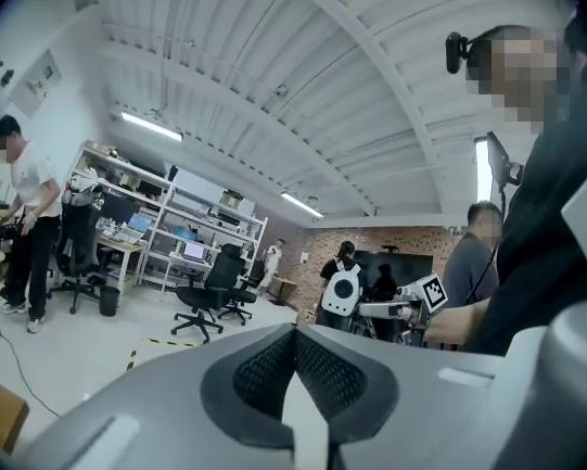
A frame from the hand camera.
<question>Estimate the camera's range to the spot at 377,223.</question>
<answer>3.20m.</answer>
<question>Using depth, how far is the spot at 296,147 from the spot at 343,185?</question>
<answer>1.08m.</answer>
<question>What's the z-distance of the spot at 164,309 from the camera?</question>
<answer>1.71m.</answer>
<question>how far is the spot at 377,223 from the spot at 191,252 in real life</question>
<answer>3.52m.</answer>
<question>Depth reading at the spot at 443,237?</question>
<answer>2.18m.</answer>
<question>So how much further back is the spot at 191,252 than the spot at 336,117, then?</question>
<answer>0.71m.</answer>
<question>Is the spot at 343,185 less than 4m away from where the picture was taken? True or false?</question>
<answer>True.</answer>
